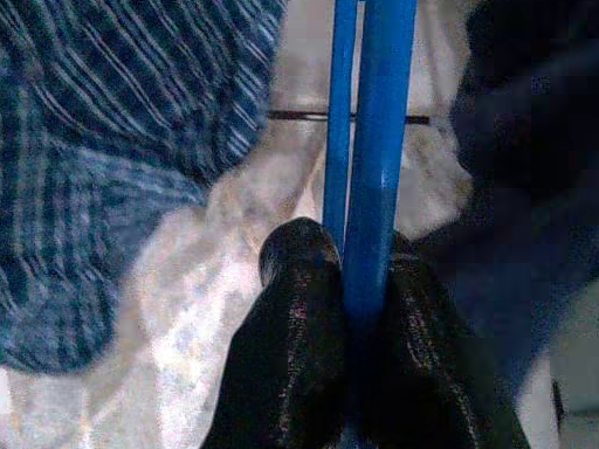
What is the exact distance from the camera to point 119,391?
71.4 cm

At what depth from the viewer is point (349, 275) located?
70mm

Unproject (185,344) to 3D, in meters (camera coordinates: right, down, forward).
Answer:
(-0.182, 0.191, 0.752)

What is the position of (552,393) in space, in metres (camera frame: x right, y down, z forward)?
(0.442, 0.295, 0.806)

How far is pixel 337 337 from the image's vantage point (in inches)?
2.42

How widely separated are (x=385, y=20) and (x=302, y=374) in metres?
0.048

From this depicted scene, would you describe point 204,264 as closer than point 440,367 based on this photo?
No

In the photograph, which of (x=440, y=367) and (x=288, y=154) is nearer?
(x=440, y=367)

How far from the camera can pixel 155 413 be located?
709 millimetres

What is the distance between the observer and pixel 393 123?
0.218 feet

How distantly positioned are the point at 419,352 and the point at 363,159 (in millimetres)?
27

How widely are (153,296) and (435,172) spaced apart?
564mm

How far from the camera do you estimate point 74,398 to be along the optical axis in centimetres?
70.3

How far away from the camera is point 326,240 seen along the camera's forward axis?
0.080 metres

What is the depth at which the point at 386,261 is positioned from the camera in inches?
2.75

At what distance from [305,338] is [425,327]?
0.017 metres

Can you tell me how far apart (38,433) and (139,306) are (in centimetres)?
22.6

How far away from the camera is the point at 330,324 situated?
2.45 inches

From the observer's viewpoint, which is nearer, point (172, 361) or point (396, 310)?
point (396, 310)

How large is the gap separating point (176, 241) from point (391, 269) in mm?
774

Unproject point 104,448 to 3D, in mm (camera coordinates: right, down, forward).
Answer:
(-286, 329, 686)
